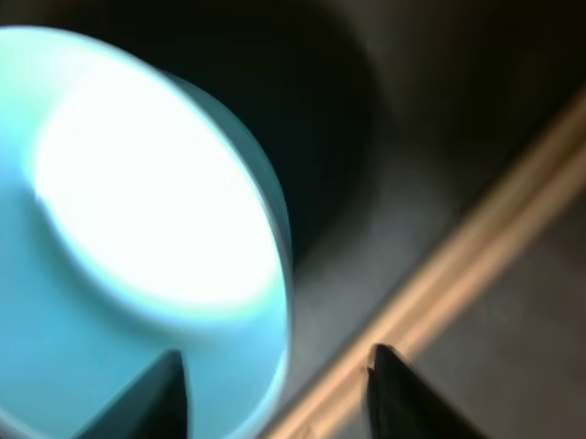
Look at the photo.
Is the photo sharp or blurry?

Blurry

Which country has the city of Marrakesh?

Marrakesh is in Morocco.

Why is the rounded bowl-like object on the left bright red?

It isn't red; it is pale blue.

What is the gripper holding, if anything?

Nothing

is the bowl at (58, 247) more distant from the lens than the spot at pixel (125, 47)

yes

